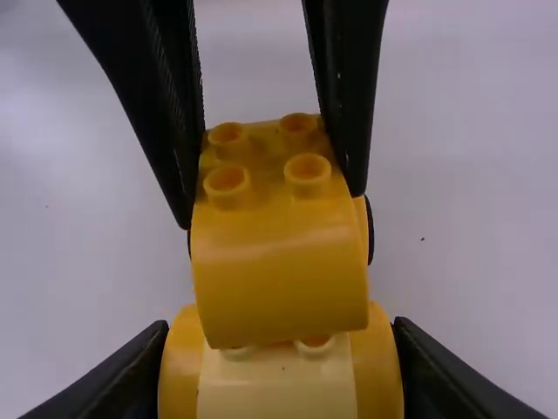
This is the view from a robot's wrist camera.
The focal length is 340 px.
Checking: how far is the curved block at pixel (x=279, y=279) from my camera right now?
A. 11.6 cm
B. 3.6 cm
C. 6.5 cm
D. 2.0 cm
C
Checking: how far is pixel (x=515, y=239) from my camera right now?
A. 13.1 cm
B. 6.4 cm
A
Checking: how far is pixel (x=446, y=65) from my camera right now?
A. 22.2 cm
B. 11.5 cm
A
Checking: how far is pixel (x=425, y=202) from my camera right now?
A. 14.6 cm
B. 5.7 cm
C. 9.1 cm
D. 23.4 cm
A
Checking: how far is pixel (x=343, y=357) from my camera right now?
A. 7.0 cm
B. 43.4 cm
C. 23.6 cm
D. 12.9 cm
A
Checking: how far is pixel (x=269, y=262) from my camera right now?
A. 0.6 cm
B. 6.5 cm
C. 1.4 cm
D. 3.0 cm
B
